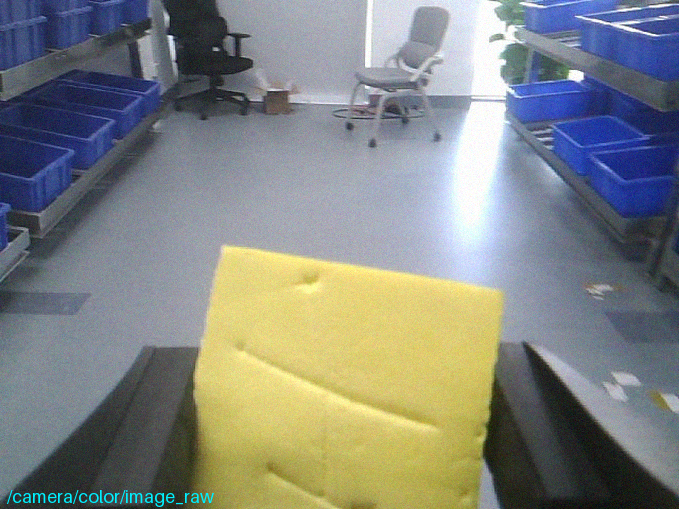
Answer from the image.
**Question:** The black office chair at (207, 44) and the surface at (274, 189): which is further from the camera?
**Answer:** The more distant is the black office chair at (207, 44).

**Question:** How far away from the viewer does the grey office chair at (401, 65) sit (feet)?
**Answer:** The camera is 13.0 feet from the grey office chair at (401, 65).

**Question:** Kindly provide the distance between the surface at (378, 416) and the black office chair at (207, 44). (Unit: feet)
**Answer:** Roughly 13.6 feet in a straight line.

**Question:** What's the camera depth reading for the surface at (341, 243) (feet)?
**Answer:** About 7.8 feet from the camera.

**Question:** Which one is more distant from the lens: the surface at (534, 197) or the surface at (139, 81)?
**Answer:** The surface at (139, 81) is further.

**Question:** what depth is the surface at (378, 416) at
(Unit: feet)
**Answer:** 0.3 feet from the camera.

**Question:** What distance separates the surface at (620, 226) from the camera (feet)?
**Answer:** That's 7.0 feet.

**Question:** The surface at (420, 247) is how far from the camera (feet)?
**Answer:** About 7.6 feet from the camera.

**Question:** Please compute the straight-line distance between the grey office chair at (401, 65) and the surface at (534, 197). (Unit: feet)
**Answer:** It's about 5.6 feet.

